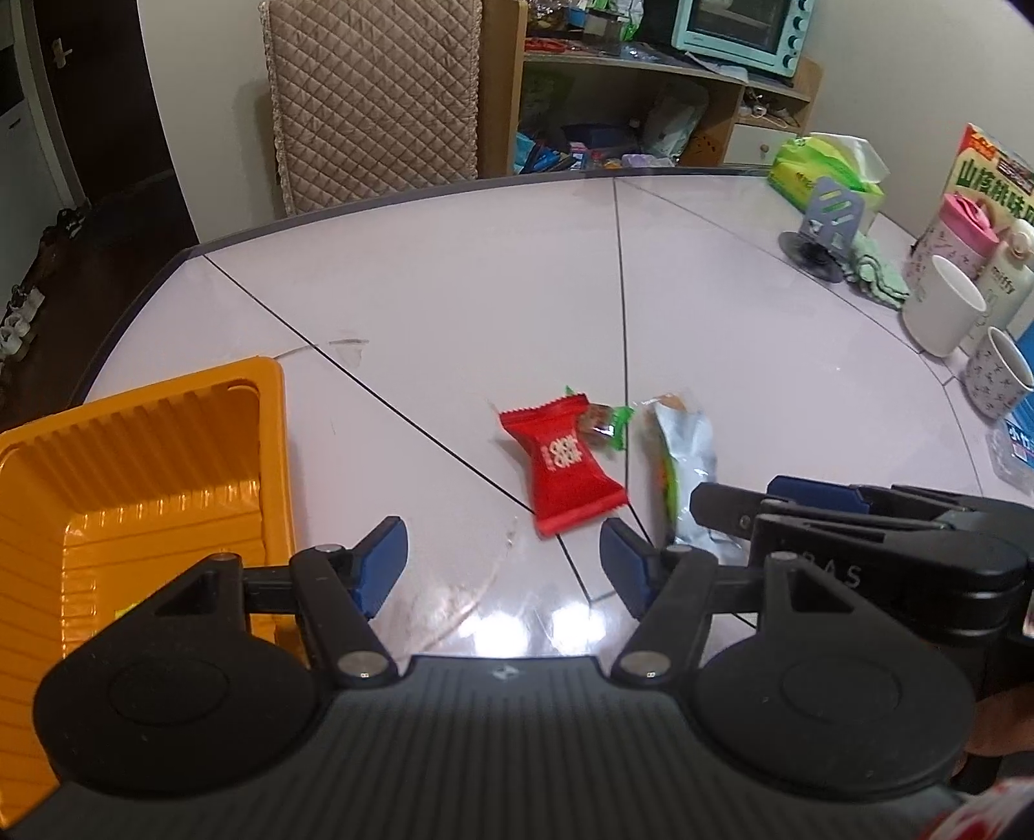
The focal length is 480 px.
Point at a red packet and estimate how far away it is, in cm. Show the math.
Pixel: (563, 468)
Edge pixels: (544, 403), (585, 523)
Size in the image = √((585 - 544)² + (523 - 403)²) = 127 px
True size ≈ 6.7 cm
Depth = focal length · true size / size in the image = 480 · 6.7 / 127 = 25.3 cm
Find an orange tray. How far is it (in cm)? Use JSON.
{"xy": [149, 477], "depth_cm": 22.0}
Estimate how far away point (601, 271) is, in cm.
38.3
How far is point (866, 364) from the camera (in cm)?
35.0
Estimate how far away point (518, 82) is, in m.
0.741
